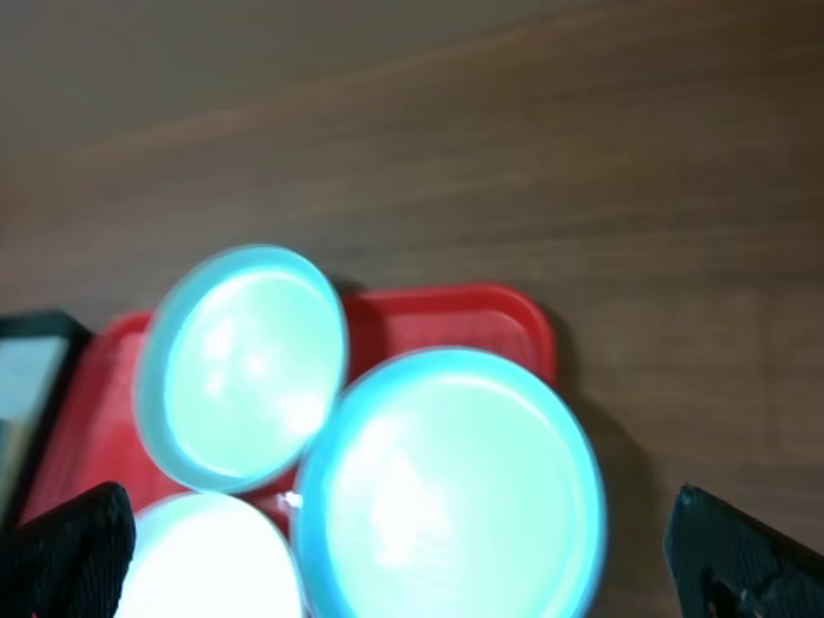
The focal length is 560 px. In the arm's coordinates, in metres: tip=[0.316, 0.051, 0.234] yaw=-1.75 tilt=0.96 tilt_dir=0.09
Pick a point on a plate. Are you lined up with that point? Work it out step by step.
Plate: pixel (448, 526)
Spot straight below the gripper: (555, 572)
Gap right in the image: about -0.059 m
Gap up in the image: about 0.026 m
Image right, in the arm's axes = (cos(yaw), sin(yaw)) = (cos(-1.75), sin(-1.75)) = (-0.178, -0.984)
Image up, in the arm's axes = (-sin(yaw), cos(yaw)) = (0.984, -0.178)
Move = gap right * image right + gap up * image up = -0.059 * (-0.178, -0.984) + 0.026 * (0.984, -0.178) = (0.036, 0.053) m
Target = tip + move = (0.316, 0.051) + (0.036, 0.053) = (0.352, 0.104) m
Length of the move = sqrt(0.036^2 + 0.053^2) = 0.064 m
Lined up (within 0.02 m)? 0.064 >= 0.02, so no
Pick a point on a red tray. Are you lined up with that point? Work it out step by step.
Red tray: pixel (483, 316)
Spot straight below the gripper: (555, 572)
Gap right in the image: about -0.032 m
Gap up in the image: about 0.160 m
Image right, in the arm's axes = (cos(yaw), sin(yaw)) = (cos(-1.75), sin(-1.75)) = (-0.178, -0.984)
Image up, in the arm's axes = (-sin(yaw), cos(yaw)) = (0.984, -0.178)
Move = gap right * image right + gap up * image up = -0.032 * (-0.178, -0.984) + 0.160 * (0.984, -0.178) = (0.163, 0.003) m
Target = tip + move = (0.316, 0.051) + (0.163, 0.003) = (0.479, 0.054) m
Length of the move = sqrt(0.163^2 + 0.003^2) = 0.163 m
Lined up (within 0.02 m)? 0.163 >= 0.02, so no
